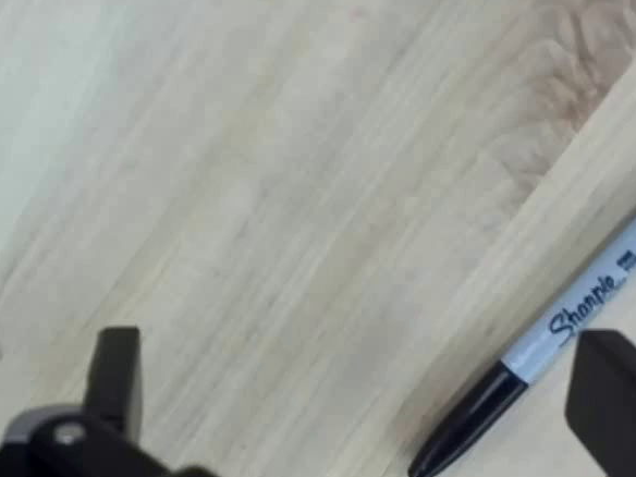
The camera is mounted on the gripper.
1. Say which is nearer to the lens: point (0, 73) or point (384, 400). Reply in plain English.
Looking at point (0, 73) and point (384, 400), the camera sits closer to point (0, 73).
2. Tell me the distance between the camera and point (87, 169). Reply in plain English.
From where the picture was taken, point (87, 169) is about 24.9 centimetres away.
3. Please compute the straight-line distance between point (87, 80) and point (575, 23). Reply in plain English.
Point (575, 23) lies at a distance from point (87, 80) of about 14.7 centimetres.
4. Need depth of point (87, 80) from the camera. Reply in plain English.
Relative to the camera, point (87, 80) sits at a depth of 24.2 centimetres.
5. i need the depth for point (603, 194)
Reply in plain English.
The scene depth at point (603, 194) is 26.8 centimetres.
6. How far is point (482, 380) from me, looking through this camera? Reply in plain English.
The z-distance from the camera to point (482, 380) is 27.3 centimetres.
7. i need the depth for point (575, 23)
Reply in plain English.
The image puts point (575, 23) at a depth of 25.3 centimetres.
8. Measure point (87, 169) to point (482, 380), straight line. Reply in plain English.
The vector from point (87, 169) to point (482, 380) has a length of 14.7 centimetres.
